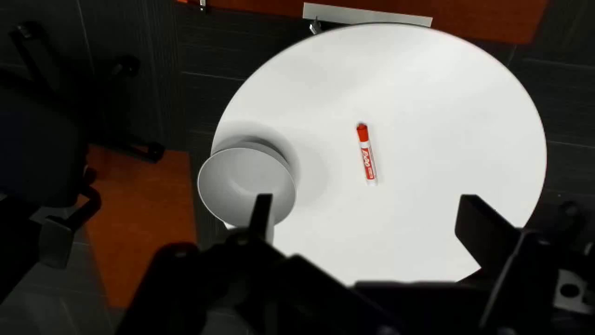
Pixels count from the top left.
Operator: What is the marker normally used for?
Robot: It is normally used for writing or drawing.
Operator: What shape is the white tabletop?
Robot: The white tabletop is round.
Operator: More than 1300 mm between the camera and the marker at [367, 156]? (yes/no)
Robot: no
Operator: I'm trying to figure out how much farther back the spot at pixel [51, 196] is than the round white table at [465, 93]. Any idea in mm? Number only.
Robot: 533
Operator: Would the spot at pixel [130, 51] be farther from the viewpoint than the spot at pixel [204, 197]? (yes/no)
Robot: yes
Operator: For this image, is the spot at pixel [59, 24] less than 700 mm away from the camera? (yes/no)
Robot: no
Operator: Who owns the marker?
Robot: I can't tell from the photo who owns the marker.
